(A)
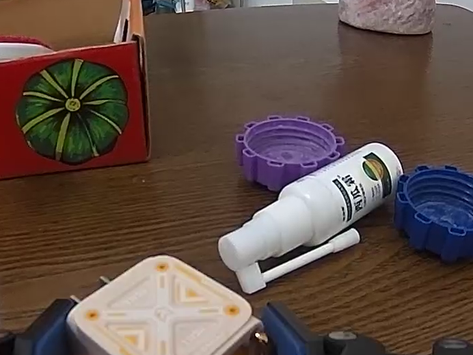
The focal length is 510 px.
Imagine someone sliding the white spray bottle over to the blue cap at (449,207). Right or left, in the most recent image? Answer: right
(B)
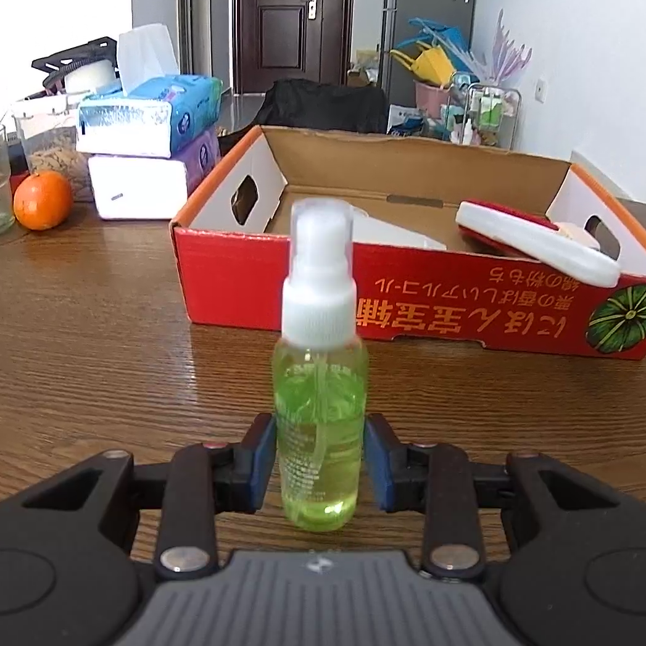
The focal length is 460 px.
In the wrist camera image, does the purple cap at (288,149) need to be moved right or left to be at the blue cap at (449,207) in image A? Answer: right
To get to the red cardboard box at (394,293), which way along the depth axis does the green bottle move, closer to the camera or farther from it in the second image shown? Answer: farther
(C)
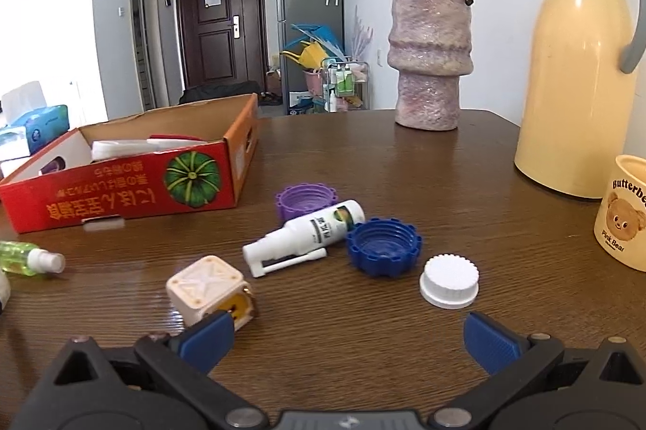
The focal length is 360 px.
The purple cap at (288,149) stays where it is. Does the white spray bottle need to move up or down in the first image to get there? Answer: up
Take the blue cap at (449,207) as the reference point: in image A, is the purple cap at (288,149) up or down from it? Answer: up
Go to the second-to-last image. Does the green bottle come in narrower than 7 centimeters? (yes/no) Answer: yes
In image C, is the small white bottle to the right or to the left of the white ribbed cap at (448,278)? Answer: left
